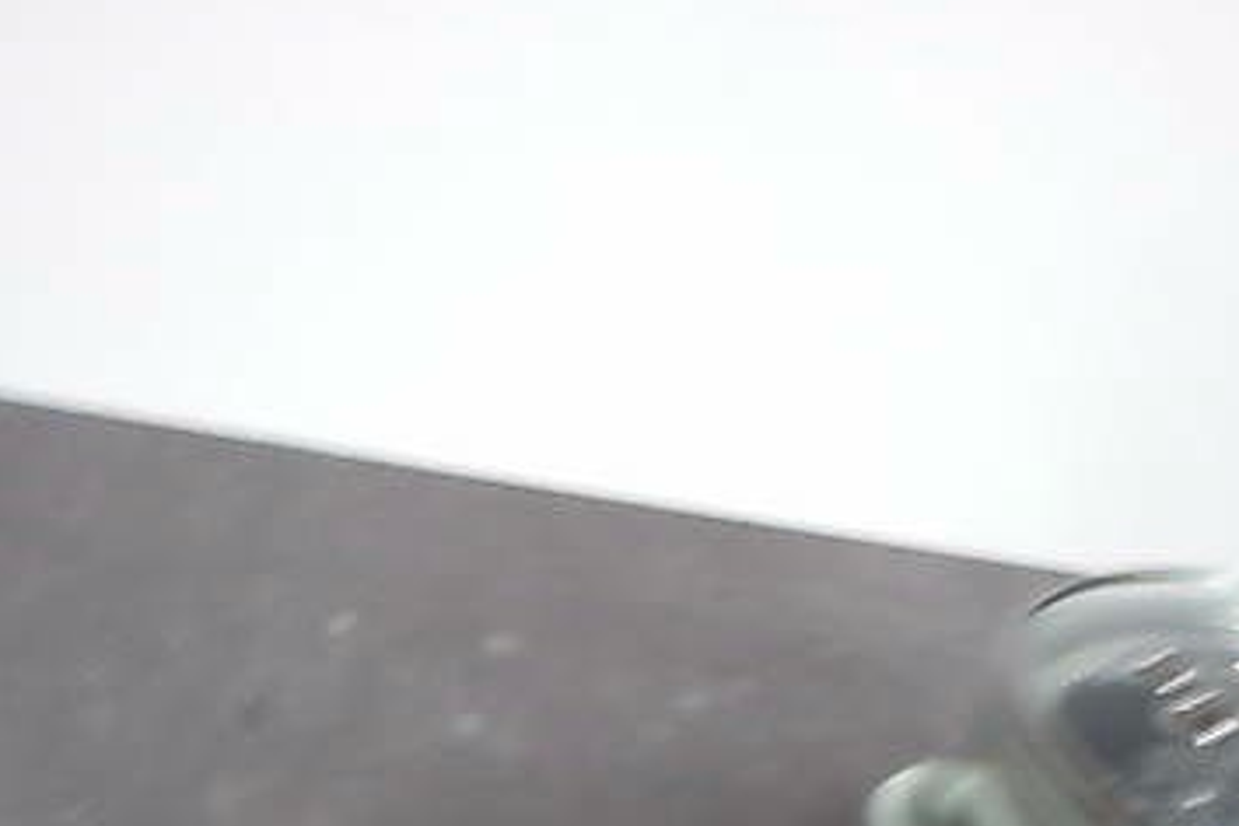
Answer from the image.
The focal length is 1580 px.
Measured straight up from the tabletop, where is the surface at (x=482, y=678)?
It's 0.0 centimetres up.
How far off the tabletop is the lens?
The camera is at 27.8 centimetres.
